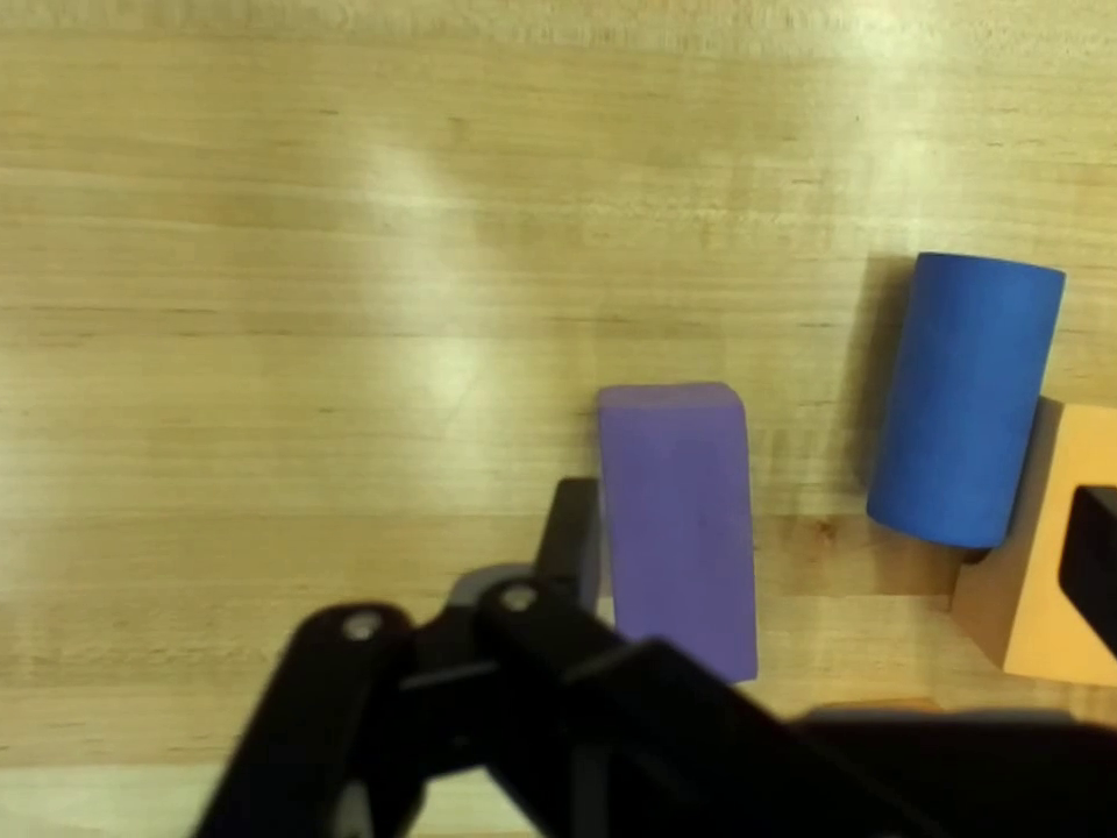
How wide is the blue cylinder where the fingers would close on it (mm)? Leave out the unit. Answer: 37
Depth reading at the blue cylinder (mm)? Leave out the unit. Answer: 215
